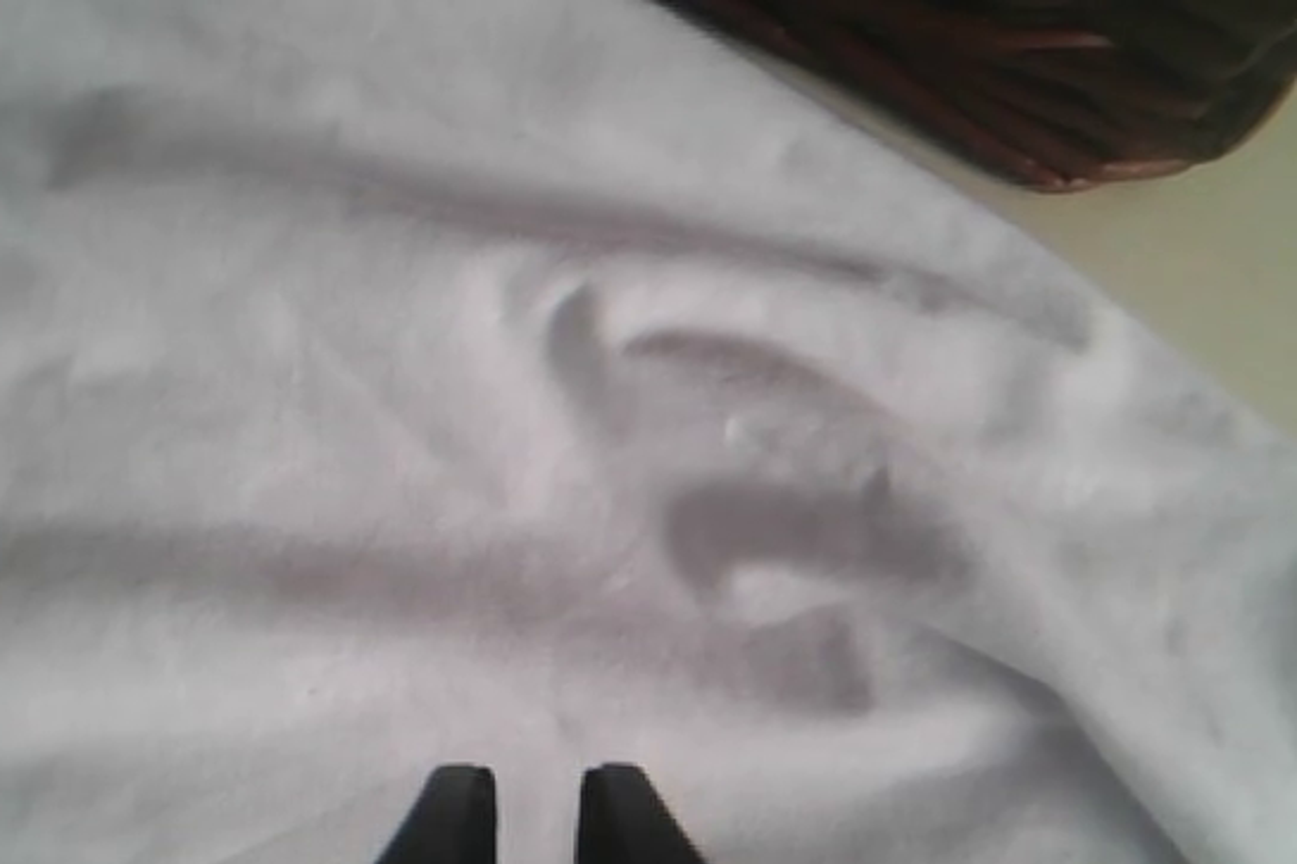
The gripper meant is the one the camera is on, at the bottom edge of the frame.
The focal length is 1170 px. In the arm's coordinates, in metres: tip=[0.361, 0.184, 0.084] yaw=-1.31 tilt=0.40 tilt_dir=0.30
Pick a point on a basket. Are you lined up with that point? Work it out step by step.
Basket: pixel (1055, 94)
Spot straight below the gripper: (527, 724)
Error right in the picture: about 0.090 m
Error up in the picture: about 0.114 m
Picture right, in the arm's axes = (cos(yaw), sin(yaw)) = (cos(-1.31), sin(-1.31)) = (0.258, -0.966)
Picture up, in the arm's axes = (-sin(yaw), cos(yaw)) = (0.966, 0.258)
Move = error right * picture right + error up * picture up = 0.090 * (0.258, -0.966) + 0.114 * (0.966, 0.258) = (0.133, -0.058) m
Target = tip + move = (0.361, 0.184) + (0.133, -0.058) = (0.494, 0.126) m
Distance to move = sqrt(0.133^2 + (-0.058)^2) = 0.145 m
Lined up (within 0.02 m)? 0.145 >= 0.02, so no
